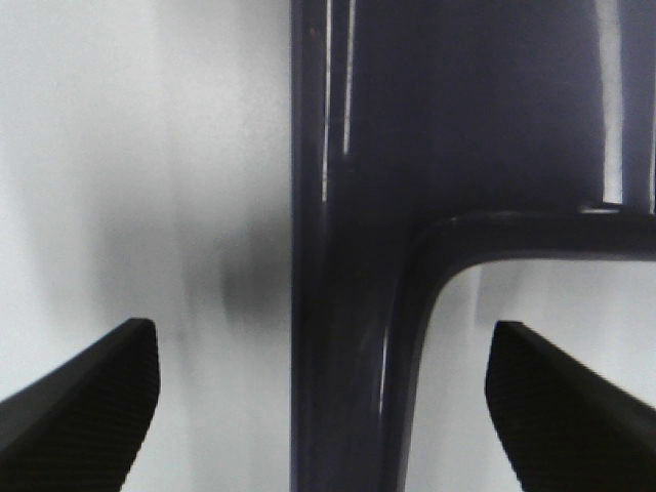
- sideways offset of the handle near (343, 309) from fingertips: Right by 0.2 in.
